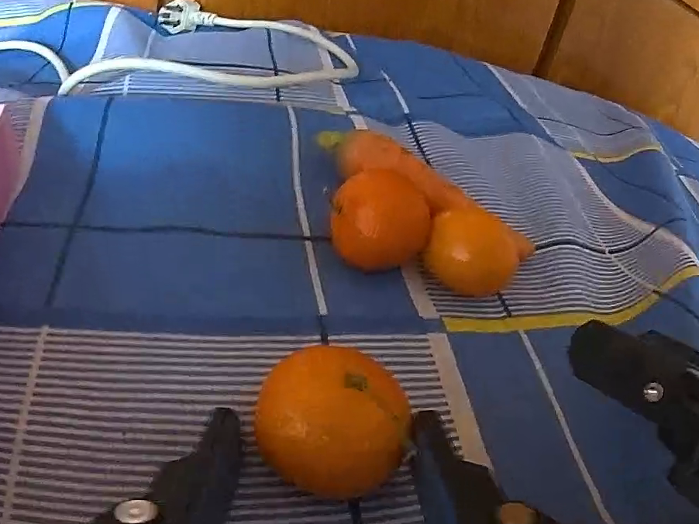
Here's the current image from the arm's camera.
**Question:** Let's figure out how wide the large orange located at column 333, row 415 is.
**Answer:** About 37 mm across.

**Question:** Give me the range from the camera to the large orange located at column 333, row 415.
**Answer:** I'd estimate 104 mm.

